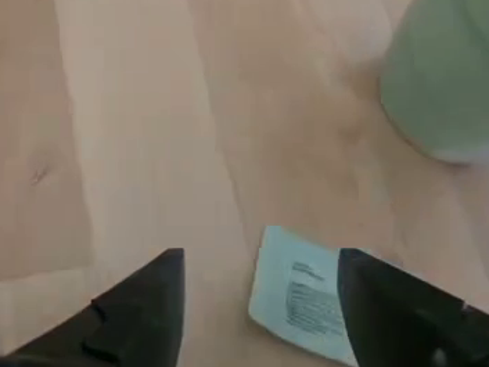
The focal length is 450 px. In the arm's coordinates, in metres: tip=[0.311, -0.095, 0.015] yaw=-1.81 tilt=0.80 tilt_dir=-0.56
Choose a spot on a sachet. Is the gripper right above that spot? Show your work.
Sachet: at (302, 297)
Spot straight below the gripper: (226, 284)
Gap right in the picture ≈ 0.025 m
Gap up in the picture ≈ -0.003 m
Picture right, in the arm's axes = (cos(yaw), sin(yaw)) = (cos(-1.81), sin(-1.81)) = (-0.237, -0.972)
Picture up, in the arm's axes = (-sin(yaw), cos(yaw)) = (0.972, -0.237)
Move = gap right × picture right + gap up × picture up = 0.025 × (-0.237, -0.972) + (-0.003) × (0.972, -0.237) = (-0.009, -0.024) m
New position = tip + move = (0.311, -0.095) + (-0.009, -0.024) = (0.302, -0.119) m
Distance to move = √((-0.009)² + (-0.024)²) = 0.026 m
Lined up (within 0.02 m)? 0.026 ≥ 0.02, so no
